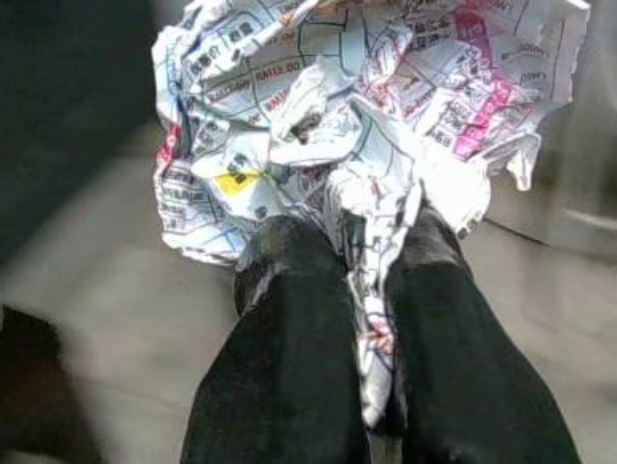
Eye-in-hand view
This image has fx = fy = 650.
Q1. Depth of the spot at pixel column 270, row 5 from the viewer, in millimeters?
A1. 95 millimeters

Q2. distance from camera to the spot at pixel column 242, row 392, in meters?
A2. 0.062 meters

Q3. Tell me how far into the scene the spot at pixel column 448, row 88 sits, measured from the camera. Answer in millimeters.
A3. 108 millimeters

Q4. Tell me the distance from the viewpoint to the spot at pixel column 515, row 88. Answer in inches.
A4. 4.3 inches

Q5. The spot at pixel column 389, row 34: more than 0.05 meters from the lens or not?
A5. Yes

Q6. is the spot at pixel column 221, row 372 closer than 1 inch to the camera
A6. No

